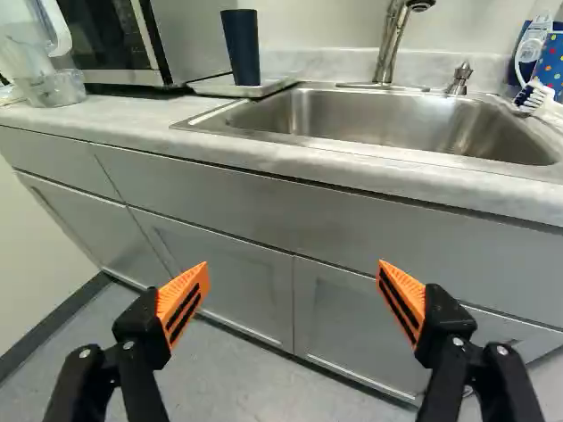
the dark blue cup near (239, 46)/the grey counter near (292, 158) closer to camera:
the grey counter
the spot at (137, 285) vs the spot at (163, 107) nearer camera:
the spot at (163, 107)
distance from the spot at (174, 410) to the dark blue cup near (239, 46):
113.9 cm
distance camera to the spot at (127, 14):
47.3 cm
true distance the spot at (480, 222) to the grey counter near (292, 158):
24.7 cm
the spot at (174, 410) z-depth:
70.9 cm
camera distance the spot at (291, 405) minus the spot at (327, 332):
11.0 cm
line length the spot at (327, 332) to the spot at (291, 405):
35.8 cm
